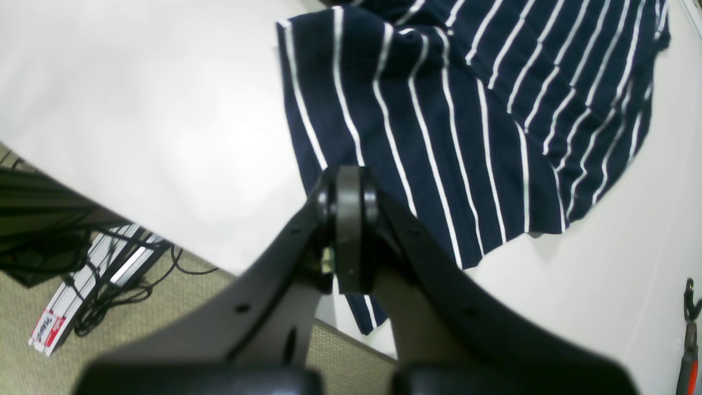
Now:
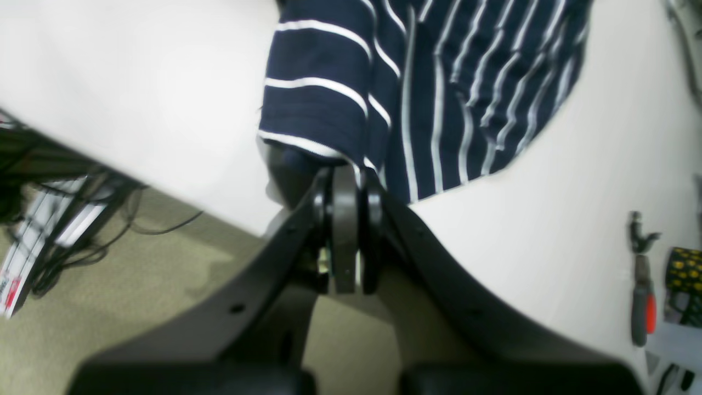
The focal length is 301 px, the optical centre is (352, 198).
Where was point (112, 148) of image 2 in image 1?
[204, 237]
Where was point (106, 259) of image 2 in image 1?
[150, 298]
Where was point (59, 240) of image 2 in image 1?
[112, 279]
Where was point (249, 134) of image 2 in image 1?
hidden
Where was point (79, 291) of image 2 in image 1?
[123, 329]
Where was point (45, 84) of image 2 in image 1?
[160, 186]
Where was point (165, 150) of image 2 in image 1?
[246, 236]
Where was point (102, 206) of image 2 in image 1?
[153, 248]
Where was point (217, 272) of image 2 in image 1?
hidden
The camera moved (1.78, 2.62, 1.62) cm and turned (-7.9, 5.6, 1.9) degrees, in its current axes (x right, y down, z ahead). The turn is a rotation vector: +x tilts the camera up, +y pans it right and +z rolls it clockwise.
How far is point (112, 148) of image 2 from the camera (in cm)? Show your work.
Same point in image 1: (204, 237)
Lens distortion: small
Corrected for the turn = (204, 237) rotated by (7.9, -5.6, -1.9) degrees = (168, 202)
Parallax in x = 168 - 112 = 56 px
Pixels from centre = 168 - 352 = -184 px
Depth = (focal length · move right - pixels from centre · move ahead) / parallax = (301 · 1.78 - (-184) · 1.62) / 56 = (535.78 - (-298.08)) / 56 = 833.86 / 56 = 14.9 cm
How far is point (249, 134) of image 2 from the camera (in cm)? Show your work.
Same point in image 1: hidden, so can't triangulate
Estimated depth ≈ 17.8 cm
